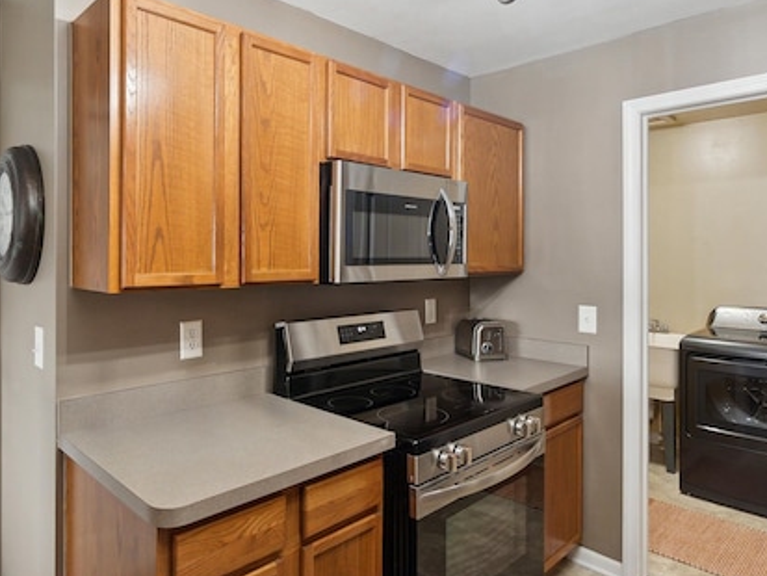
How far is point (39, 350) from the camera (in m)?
1.800
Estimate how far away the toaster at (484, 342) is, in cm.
287.5
